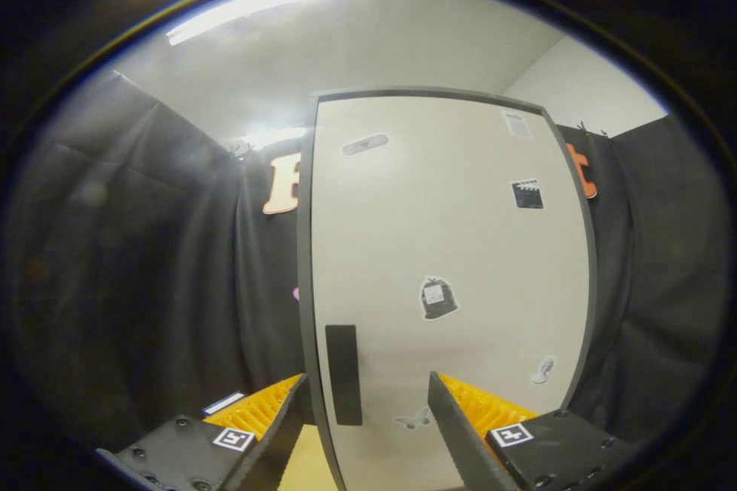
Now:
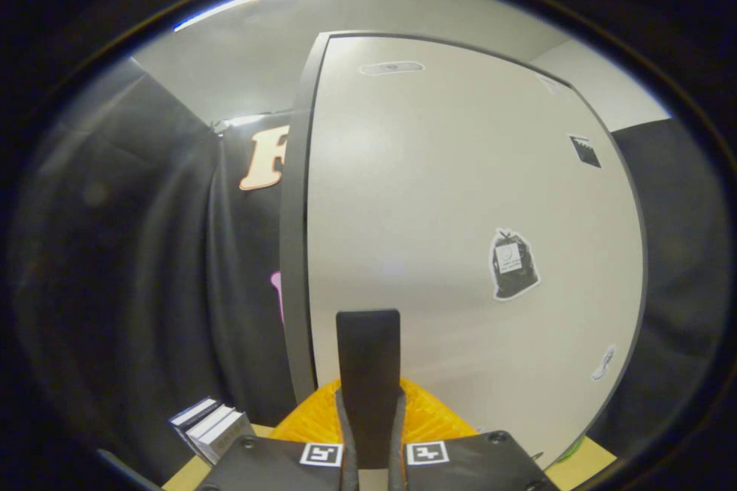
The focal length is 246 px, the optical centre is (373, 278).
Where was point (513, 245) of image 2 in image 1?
[437, 286]
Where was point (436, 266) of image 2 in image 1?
[385, 300]
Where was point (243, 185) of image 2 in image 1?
[265, 209]
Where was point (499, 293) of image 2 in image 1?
[427, 316]
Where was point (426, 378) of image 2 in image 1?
[380, 367]
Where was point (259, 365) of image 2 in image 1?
[281, 366]
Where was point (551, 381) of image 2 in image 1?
[480, 380]
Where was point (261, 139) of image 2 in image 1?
[279, 165]
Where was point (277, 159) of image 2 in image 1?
[294, 186]
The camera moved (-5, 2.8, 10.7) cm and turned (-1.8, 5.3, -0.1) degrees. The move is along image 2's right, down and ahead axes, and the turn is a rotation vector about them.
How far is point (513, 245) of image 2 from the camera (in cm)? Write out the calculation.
In image 1: (437, 286)
Lens distortion: too large to triangulate
Estimated depth ≈ 15.0 cm
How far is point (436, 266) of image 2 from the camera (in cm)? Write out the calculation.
In image 1: (385, 300)
Lens distortion: small
Corrected for the turn = (385, 300) rotated by (1.8, -5.3, 0.1) degrees = (362, 292)
Parallax in x = 362 - 436 = -74 px
Pixels from centre = 362 - 373 = -11 px
Depth = (focal length × move right - pixels from centre × move ahead) / parallax = (246 × (-5) - (-11) × 10.7) / (-74) = (-1230 - (-117.7)) / (-74) = -1112.3 / (-74) = 15.0 cm
